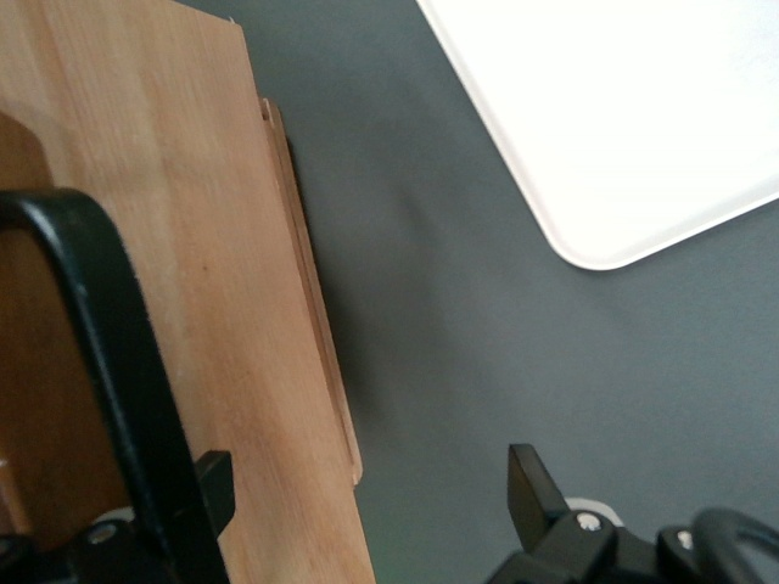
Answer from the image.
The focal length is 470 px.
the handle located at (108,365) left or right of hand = left
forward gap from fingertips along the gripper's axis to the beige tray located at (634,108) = 137 mm
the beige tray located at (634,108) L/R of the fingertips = right
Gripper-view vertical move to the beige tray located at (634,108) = up
